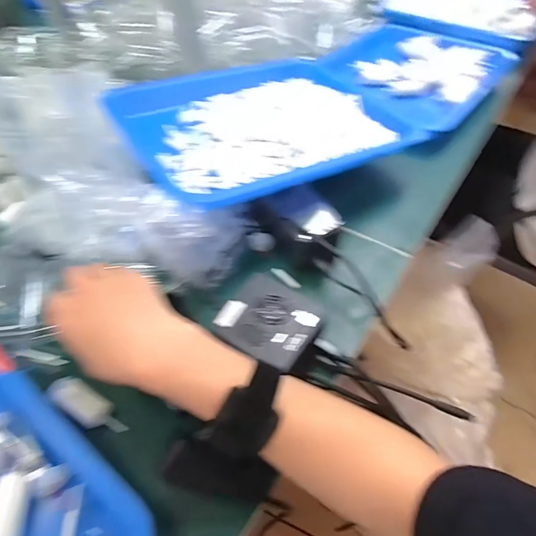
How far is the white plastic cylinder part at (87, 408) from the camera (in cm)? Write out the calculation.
Endpoints: (54, 381), (122, 432)
True size ≈ 6.8 cm
Size in the image = √((122 − 54)² + (432 − 381)²) = 85 px
Focal length ≈ 380 px
Depth = focal length × true size ÷ size in the image = 380 × 6.8 ÷ 85 = 30.4 cm
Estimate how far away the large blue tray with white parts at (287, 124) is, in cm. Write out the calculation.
Endpoints: (152, 179), (426, 131)
True size ≈ 35.5 cm
Size in the image = √((426 − 152)² + (179 − 131)²) = 278 px
Depth = focal length × true size ÷ size in the image = 380 × 35.5 ÷ 278 = 48.5 cm
